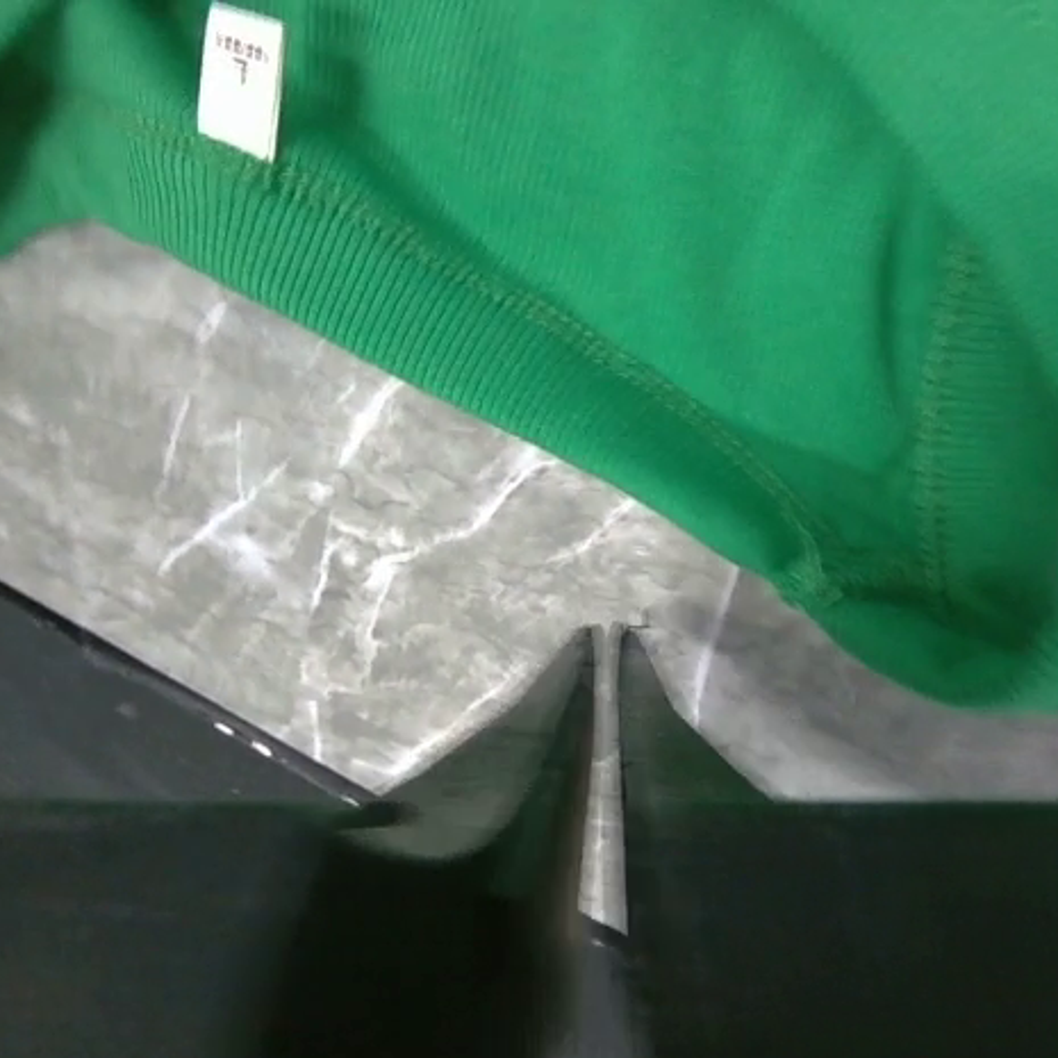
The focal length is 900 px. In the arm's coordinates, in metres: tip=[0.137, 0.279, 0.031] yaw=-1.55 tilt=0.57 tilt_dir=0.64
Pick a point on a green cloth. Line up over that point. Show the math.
Green cloth: pixel (817, 271)
Where the gripper would land: (647, 598)
Offset right in the picture: about 0.027 m
Offset up in the picture: about 0.060 m
Picture right, in the arm's axes = (cos(yaw), sin(yaw)) = (cos(-1.55), sin(-1.55)) = (0.021, -1.000)
Picture up, in the arm's axes = (-sin(yaw), cos(yaw)) = (1.000, 0.021)
Move = offset right * picture right + offset up * picture up = 0.027 * (0.021, -1.000) + 0.060 * (1.000, 0.021) = (0.061, -0.026) m
Target = tip + move = (0.137, 0.279) + (0.061, -0.026) = (0.198, 0.253) m
Length of the move = sqrt(0.061^2 + (-0.026)^2) = 0.066 m
Lined up to begin with (within 0.02 m)? 0.066 >= 0.02, so no
